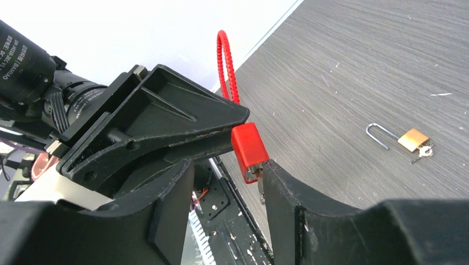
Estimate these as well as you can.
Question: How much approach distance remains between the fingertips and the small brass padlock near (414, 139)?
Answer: approximately 5.4 in

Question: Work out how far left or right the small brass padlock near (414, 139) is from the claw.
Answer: right by 10.8 in

